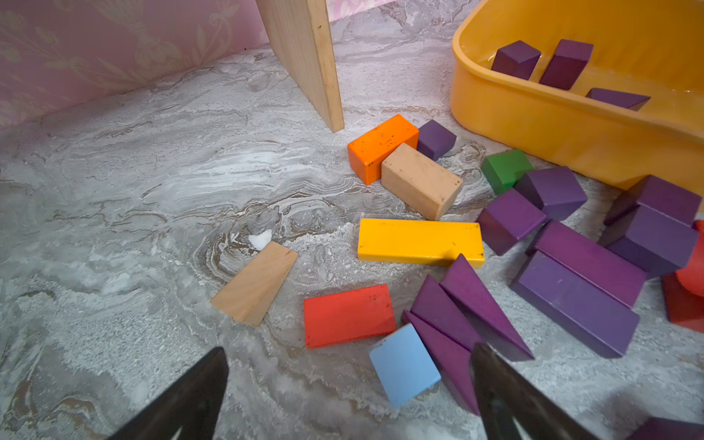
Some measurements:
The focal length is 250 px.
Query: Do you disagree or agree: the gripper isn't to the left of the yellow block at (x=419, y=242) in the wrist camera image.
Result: disagree
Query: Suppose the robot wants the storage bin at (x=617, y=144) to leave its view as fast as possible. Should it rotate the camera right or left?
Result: left
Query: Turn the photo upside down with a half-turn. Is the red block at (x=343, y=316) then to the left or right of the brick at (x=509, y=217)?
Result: right
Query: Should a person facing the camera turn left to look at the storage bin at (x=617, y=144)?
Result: yes
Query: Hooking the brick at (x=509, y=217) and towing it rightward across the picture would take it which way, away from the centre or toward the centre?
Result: away from the centre
